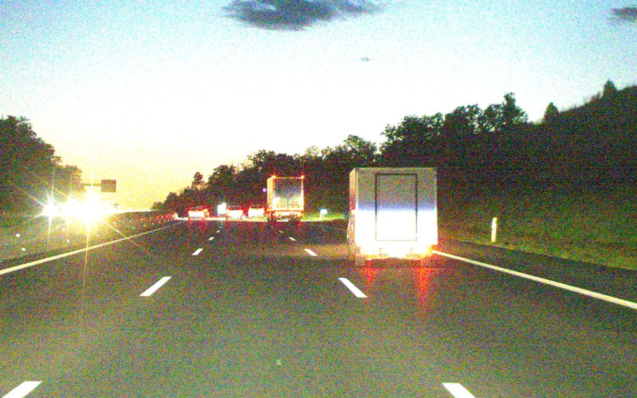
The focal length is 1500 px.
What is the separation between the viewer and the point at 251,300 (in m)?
23.2

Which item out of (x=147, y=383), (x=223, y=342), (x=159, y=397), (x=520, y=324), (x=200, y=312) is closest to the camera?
(x=159, y=397)

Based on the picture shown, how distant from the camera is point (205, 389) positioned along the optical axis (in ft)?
39.7

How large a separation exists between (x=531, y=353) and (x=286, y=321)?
4.59m

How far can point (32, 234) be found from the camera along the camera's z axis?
42348 millimetres

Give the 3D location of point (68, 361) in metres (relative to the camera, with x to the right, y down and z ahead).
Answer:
(-2.37, 1.53, 14.15)

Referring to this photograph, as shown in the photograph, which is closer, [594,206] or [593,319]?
[593,319]

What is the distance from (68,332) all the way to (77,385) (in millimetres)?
5136

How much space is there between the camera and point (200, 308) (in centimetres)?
2118

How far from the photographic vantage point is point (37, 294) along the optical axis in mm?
24271

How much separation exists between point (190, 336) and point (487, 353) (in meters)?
3.58

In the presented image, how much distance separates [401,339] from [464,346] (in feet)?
2.98

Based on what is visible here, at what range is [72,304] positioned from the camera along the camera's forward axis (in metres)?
21.8

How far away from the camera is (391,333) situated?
1752 cm

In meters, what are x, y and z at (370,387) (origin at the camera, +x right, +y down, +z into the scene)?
(0.42, 1.54, 12.33)

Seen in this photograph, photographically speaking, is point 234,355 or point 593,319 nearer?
point 234,355

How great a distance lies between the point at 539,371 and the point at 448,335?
3411mm

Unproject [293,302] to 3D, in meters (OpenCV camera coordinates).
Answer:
(-0.37, 1.55, 22.50)

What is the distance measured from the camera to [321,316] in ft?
65.6

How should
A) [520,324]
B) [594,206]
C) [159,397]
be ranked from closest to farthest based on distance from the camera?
[159,397] → [520,324] → [594,206]

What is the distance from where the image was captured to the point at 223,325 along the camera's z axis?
18450mm

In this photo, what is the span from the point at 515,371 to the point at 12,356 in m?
4.86

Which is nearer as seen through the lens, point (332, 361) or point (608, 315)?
point (332, 361)
